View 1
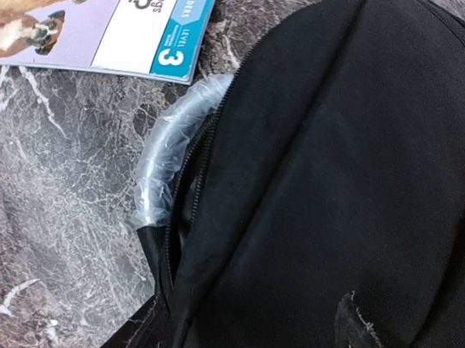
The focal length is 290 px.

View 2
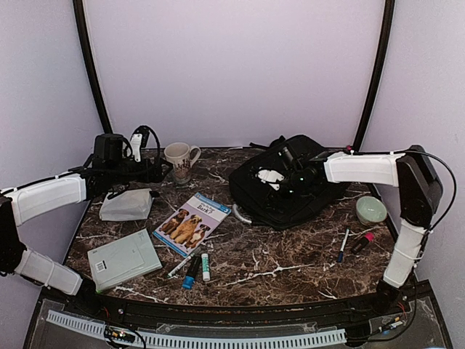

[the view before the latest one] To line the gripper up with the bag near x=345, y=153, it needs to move 3.9 cm to the right.
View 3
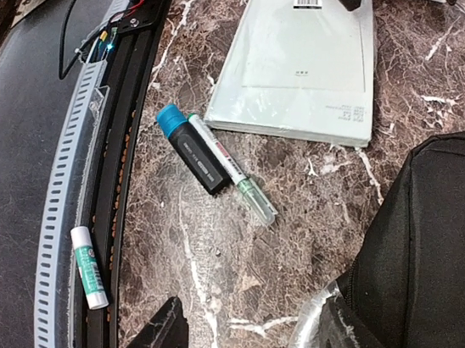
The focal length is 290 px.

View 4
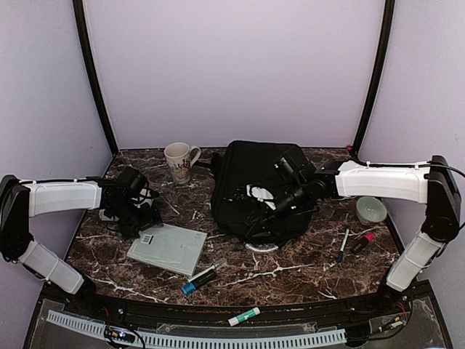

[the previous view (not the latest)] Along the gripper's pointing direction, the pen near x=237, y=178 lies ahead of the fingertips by 15.8 cm.
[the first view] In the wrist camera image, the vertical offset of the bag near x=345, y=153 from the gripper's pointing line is 4.2 cm up.
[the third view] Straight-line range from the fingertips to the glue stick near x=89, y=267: 21.4 cm.
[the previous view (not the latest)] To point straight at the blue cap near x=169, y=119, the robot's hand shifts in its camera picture up.
